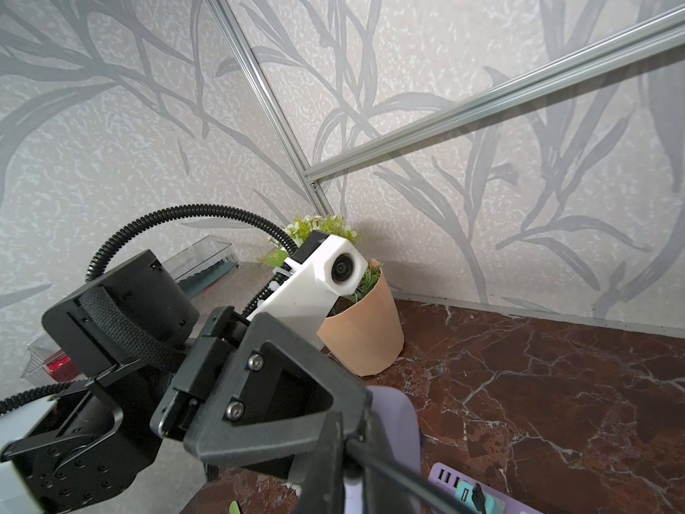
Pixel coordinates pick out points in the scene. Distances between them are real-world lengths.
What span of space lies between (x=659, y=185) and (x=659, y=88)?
0.374 feet

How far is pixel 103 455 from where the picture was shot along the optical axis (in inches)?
7.43

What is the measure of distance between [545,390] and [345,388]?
1.542 feet

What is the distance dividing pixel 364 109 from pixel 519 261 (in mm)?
418

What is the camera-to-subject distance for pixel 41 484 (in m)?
0.19

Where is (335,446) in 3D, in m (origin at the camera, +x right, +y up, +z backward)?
(-0.002, -0.047, -0.076)

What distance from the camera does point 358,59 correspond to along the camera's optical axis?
0.54 meters

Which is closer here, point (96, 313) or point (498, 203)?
point (96, 313)

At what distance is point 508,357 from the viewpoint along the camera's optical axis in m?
0.51

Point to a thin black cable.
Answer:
[407,478]

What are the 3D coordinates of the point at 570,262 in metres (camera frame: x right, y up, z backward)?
(0.397, -0.009, -0.489)

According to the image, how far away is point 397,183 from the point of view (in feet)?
2.11

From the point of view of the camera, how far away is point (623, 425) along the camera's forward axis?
35.7 centimetres

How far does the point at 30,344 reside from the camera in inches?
20.08

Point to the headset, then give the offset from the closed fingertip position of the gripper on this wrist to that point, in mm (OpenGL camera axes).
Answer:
(398,427), offset (18, -9, -14)

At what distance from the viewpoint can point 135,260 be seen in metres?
0.19

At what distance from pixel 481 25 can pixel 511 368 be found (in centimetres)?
49.7

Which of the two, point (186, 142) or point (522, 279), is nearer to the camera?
point (522, 279)

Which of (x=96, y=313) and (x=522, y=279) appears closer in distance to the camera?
(x=96, y=313)
